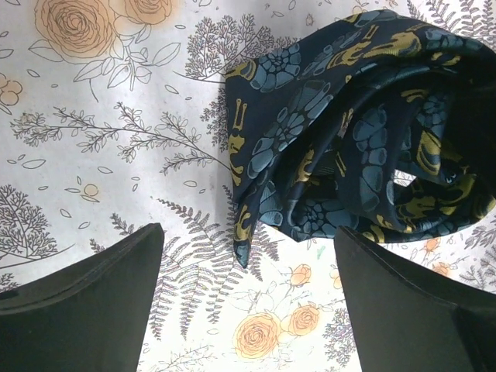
In the photo, the fabric near [370, 77] is found to the right of the gripper.
The fabric near [370, 77] lies ahead of the gripper tips, along the gripper axis, by 0.061 m.
